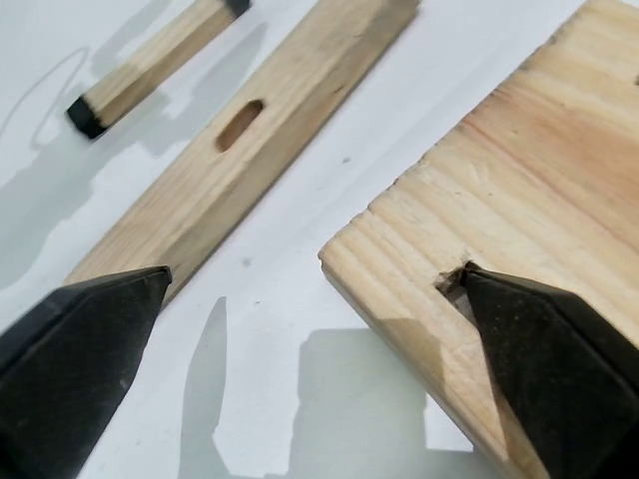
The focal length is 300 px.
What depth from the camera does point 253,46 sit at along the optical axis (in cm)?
19.2

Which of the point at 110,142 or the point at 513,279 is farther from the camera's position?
the point at 110,142

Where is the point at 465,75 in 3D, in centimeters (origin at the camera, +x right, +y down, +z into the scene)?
(7.2, -8.8, 14.8)

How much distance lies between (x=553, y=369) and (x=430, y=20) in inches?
7.16

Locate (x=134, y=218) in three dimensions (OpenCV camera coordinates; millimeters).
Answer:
(-82, -17, 136)

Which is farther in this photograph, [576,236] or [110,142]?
[110,142]

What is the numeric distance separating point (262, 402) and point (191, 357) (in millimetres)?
39

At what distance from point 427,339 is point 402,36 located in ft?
0.533

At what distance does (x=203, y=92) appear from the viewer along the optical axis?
0.190 meters

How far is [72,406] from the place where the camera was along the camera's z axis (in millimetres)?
61

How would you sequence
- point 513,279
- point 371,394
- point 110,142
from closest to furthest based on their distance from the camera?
point 513,279, point 371,394, point 110,142

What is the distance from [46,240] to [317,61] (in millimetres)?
181

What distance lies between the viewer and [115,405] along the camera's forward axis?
0.075 m

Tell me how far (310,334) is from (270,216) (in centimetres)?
6.1

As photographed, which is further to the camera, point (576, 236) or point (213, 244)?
point (213, 244)

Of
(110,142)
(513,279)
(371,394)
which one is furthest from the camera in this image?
(110,142)

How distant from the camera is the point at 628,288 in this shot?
0.087 metres

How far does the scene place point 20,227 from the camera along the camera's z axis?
0.184m

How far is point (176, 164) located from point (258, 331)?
0.086 metres

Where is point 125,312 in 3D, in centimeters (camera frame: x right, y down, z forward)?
(-5.0, 1.4, 7.9)

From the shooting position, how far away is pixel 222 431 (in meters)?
0.121

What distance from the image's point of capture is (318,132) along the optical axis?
0.157 meters

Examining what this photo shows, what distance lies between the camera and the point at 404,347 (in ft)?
0.295
